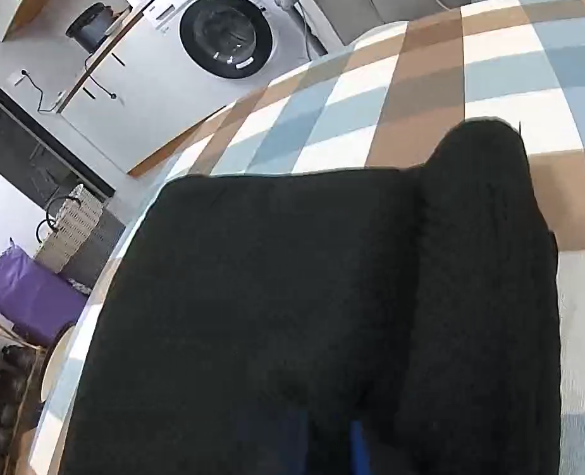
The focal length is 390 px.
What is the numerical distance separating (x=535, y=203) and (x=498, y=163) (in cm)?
2.5

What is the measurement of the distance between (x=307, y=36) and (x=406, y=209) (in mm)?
2001

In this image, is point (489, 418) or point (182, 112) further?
point (182, 112)

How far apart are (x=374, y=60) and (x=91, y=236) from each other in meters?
1.529

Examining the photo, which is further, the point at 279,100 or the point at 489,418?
the point at 279,100

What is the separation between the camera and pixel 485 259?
0.124 m

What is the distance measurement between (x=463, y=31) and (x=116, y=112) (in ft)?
9.812

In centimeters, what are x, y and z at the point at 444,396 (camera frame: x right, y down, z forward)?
(4.7, 4.7, 10.3)

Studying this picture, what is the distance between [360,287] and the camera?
0.145 metres

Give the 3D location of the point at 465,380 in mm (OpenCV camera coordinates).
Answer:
(53, 42, 102)

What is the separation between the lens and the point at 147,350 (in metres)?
0.184

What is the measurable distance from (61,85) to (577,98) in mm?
3864

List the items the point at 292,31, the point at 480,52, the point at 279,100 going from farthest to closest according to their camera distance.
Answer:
the point at 292,31 → the point at 279,100 → the point at 480,52

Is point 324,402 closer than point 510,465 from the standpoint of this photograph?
No

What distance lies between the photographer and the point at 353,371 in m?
0.124

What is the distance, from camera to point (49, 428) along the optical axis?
0.308 m

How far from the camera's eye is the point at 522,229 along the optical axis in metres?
0.122

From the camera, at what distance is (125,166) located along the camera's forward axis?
3.201 metres

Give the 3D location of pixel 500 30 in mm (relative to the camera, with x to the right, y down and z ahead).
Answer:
(171, -192, 265)

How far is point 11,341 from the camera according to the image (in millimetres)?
1374

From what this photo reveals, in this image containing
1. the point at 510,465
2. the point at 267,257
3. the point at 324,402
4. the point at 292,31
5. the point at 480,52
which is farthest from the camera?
the point at 292,31

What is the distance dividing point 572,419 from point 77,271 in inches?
72.92

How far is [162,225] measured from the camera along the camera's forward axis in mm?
250
